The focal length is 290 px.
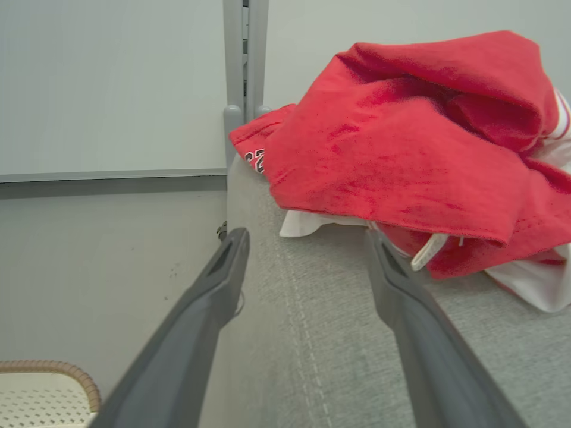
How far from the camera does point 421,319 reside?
7.1 centimetres

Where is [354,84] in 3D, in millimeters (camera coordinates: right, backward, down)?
(48, -204, -92)

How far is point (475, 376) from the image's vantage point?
0.057 m

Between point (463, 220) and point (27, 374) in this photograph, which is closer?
point (463, 220)

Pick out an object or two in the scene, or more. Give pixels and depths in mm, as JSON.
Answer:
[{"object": "red clothing", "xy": [427, 160], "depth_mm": 142}, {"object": "grey seat", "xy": [511, 356], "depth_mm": 139}]

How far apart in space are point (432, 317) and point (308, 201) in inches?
4.31

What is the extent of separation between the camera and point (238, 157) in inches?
14.49

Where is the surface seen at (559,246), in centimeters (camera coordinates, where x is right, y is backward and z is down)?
(13.2, -13.3, 1.6)

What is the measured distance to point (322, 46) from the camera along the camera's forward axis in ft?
1.885

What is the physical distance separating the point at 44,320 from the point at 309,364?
1.755 feet

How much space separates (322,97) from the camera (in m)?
0.191

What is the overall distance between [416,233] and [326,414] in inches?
4.09

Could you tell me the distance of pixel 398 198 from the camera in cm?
14.3

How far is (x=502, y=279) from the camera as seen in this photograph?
0.164 m

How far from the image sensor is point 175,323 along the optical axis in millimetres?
71

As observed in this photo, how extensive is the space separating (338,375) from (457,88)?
172mm

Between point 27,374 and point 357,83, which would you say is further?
point 27,374

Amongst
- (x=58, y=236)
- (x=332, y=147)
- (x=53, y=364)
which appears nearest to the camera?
(x=332, y=147)
